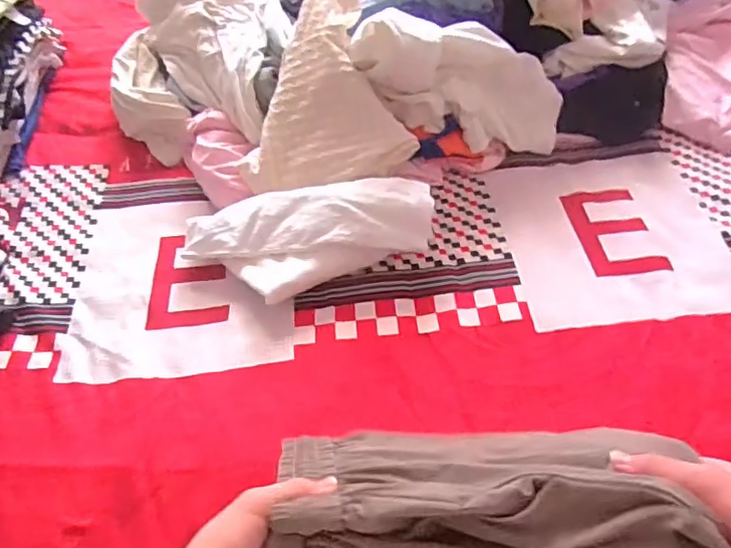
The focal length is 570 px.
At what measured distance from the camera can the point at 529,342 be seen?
2.341ft

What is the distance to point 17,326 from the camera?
0.72m

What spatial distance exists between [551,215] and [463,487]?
1.860 ft

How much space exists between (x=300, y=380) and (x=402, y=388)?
120mm

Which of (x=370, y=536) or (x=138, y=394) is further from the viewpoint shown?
(x=138, y=394)

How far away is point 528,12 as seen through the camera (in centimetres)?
96.0

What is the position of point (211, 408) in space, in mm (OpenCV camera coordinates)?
(-177, 154, 646)

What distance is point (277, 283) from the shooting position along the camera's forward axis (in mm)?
715

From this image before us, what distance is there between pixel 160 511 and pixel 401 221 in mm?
444

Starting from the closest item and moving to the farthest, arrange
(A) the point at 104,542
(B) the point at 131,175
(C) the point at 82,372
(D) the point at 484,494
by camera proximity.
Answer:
(D) the point at 484,494
(A) the point at 104,542
(C) the point at 82,372
(B) the point at 131,175

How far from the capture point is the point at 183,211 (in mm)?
849

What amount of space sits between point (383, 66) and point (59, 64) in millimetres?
666

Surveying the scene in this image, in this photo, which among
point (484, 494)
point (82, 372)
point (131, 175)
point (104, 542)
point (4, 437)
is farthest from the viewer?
point (131, 175)

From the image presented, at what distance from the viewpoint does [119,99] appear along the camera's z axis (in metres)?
0.91

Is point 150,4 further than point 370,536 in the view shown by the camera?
Yes

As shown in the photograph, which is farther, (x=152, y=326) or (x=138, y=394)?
(x=152, y=326)

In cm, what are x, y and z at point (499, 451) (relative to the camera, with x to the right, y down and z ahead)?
(11.4, 15.2, 50.3)

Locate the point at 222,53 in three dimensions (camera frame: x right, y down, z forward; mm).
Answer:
(-223, -342, 879)

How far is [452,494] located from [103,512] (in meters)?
0.39

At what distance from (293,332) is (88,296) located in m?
0.29

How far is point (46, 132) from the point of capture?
94.1 centimetres

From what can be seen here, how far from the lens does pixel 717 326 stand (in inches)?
29.48

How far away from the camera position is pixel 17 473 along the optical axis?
0.59 metres
